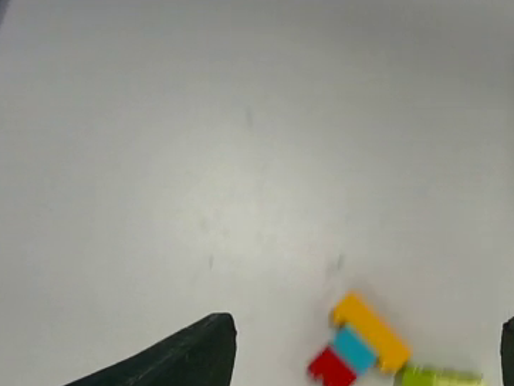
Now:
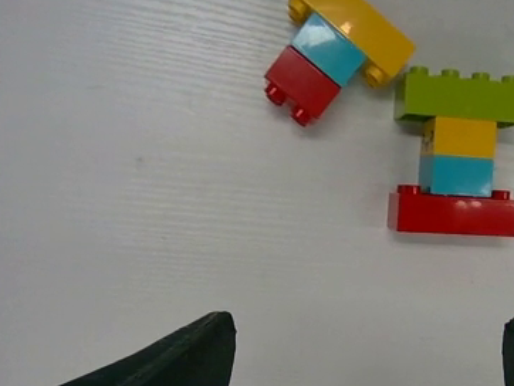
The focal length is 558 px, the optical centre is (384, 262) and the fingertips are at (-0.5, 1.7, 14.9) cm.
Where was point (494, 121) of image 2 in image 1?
out of view
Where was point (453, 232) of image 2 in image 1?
out of view
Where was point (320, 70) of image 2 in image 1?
[345, 362]
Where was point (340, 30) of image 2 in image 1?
[361, 337]
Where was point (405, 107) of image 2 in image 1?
out of view
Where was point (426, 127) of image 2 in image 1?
out of view
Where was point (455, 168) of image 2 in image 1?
out of view
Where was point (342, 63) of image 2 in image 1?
[361, 358]
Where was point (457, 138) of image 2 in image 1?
out of view
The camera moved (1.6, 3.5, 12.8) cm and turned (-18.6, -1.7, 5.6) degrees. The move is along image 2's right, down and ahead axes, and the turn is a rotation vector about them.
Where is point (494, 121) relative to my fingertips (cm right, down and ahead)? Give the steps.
Same point in image 1: out of view, so can't triangulate
Estimated depth: about 27.5 cm
Right of the camera = (x - centre x) * depth / focal length = (494 - 384) * 27.5 / 558 = 5.4 cm
Down from the camera = (y - centre y) * depth / focal length = (121 - 262) * 27.5 / 558 = -6.9 cm
Offset = (right, down, depth) - fingertips = (5.4, -6.9, 27.5) - (-0.5, 1.7, 14.9) = (5.9, -8.6, 12.6) cm
Between the fingers? no
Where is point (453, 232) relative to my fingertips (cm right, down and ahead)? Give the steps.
Same point in image 1: out of view, so can't triangulate
Estimated depth: about 27.9 cm
Right of the camera = (x - centre x) * depth / focal length = (453 - 384) * 27.9 / 558 = 3.4 cm
Down from the camera = (y - centre y) * depth / focal length = (232 - 262) * 27.9 / 558 = -1.5 cm
Offset = (right, down, depth) - fingertips = (3.4, -1.5, 27.9) - (-0.5, 1.7, 14.9) = (3.9, -3.2, 13.0) cm
Between the fingers? no
